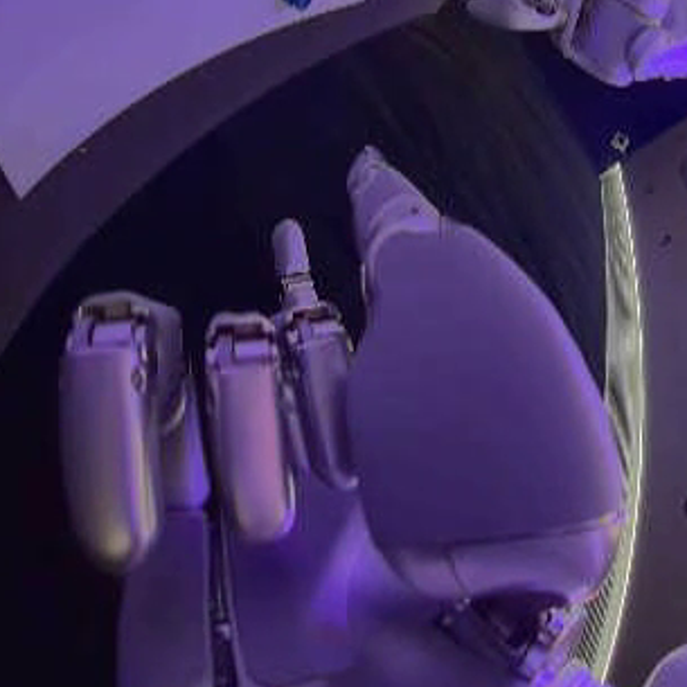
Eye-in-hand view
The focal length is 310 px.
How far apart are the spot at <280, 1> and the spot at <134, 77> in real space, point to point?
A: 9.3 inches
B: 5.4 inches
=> B: 5.4 inches
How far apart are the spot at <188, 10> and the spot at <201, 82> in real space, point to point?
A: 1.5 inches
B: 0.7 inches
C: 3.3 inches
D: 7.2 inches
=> C: 3.3 inches
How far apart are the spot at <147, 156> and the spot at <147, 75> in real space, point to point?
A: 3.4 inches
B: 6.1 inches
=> A: 3.4 inches
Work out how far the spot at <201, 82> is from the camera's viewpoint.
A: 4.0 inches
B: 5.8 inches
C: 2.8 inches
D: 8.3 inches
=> D: 8.3 inches
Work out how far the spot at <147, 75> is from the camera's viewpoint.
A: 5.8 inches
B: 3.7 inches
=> A: 5.8 inches
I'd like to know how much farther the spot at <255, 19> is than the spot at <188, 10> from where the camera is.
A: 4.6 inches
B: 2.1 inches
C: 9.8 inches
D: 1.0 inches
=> B: 2.1 inches
